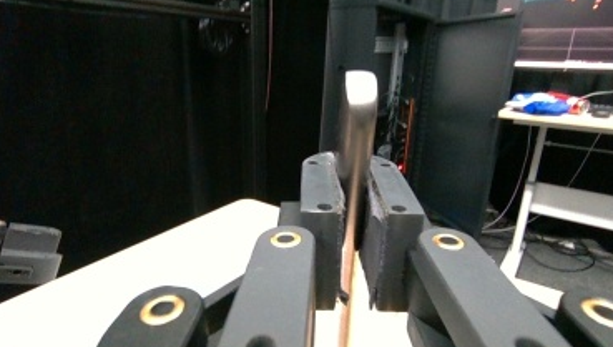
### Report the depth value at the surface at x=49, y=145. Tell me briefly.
From where the picture was taken, the surface at x=49, y=145 is about 1069 mm away.

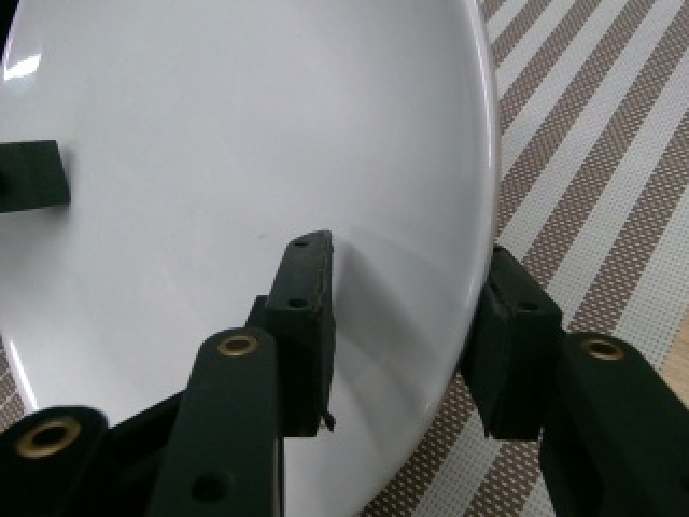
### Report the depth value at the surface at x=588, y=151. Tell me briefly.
From where the picture was taken, the surface at x=588, y=151 is about 176 mm away.

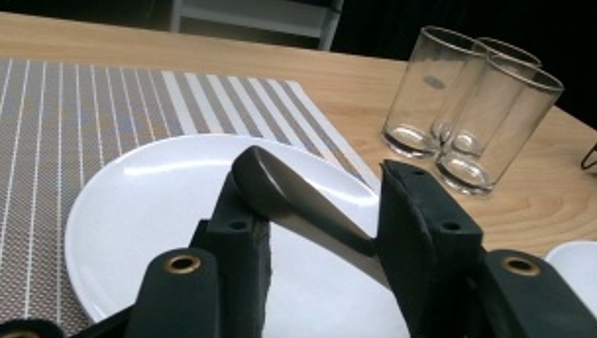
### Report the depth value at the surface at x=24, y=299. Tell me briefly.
From where the picture was taken, the surface at x=24, y=299 is about 190 mm away.

